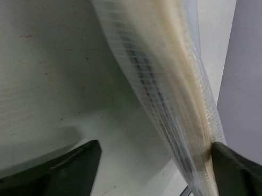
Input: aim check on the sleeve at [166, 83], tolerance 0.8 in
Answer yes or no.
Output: No
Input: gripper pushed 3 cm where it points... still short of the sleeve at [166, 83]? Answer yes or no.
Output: No
